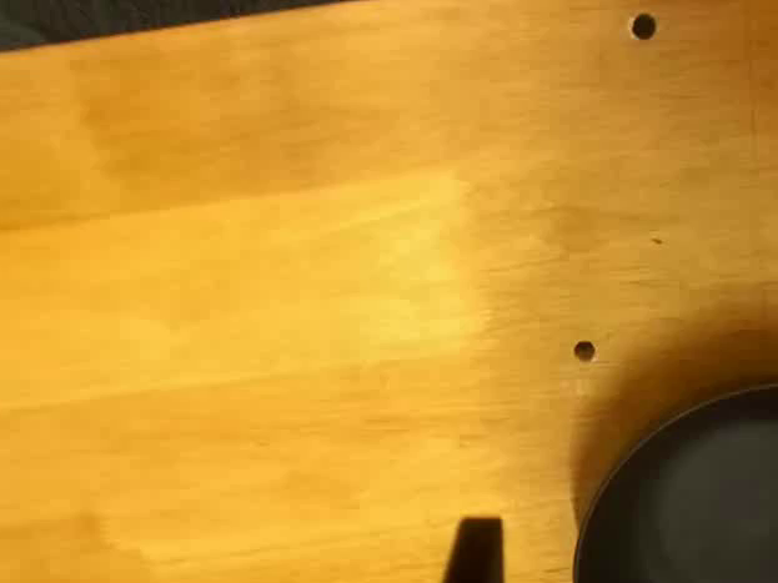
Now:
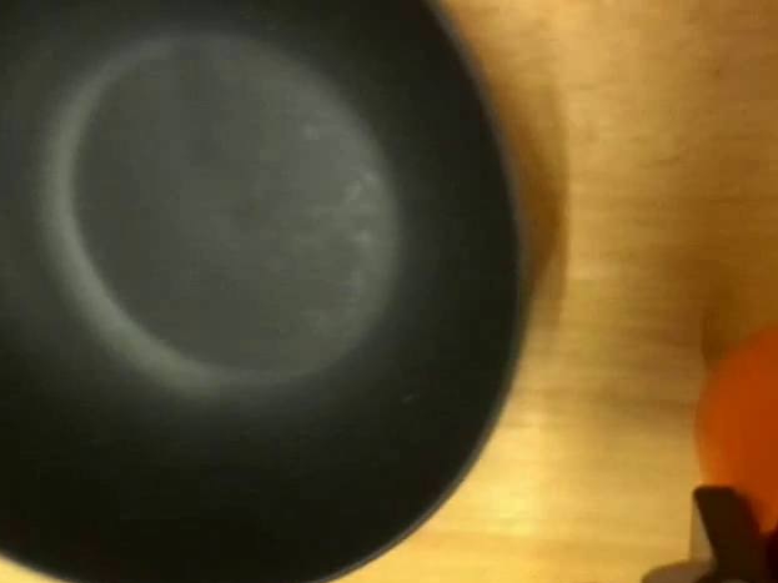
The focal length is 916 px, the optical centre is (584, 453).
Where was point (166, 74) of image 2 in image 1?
[718, 451]
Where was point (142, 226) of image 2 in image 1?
[701, 530]
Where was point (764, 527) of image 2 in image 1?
on the gripper
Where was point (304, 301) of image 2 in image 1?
out of view
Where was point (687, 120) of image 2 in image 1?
out of view
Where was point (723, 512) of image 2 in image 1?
on the gripper
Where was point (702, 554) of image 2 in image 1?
on the gripper
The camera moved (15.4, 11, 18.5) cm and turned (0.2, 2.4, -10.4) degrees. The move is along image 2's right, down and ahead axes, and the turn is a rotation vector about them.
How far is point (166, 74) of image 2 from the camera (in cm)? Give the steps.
In image 1: (718, 451)
Lens distortion: small
Corrected for the turn = (718, 451) rotated by (-0.2, -2.4, 10.4) degrees = (677, 475)
Parallax in x = 677 - 166 = 511 px
Pixels from centre = 677 - 584 = 93 px
Depth = (focal length * move right - pixels from centre * move ahead) / parallax = (916 * 15.4 - 93 * 18.5) / 511 = (14106.4 - 1720.5) / 511 = 12385.9 / 511 = 24.2 cm
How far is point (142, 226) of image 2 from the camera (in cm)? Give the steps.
In image 1: (701, 530)
Lens distortion: small
Corrected for the turn = (701, 530) rotated by (-0.2, -2.4, 10.4) degrees = (646, 549)
Parallax in x = 646 - 142 = 504 px
Pixels from centre = 646 - 584 = 62 px
Depth = (focal length * move right - pixels from centre * move ahead) / parallax = (916 * 15.4 - 62 * 18.5) / 504 = (14106.4 - 1147) / 504 = 12959.4 / 504 = 25.7 cm
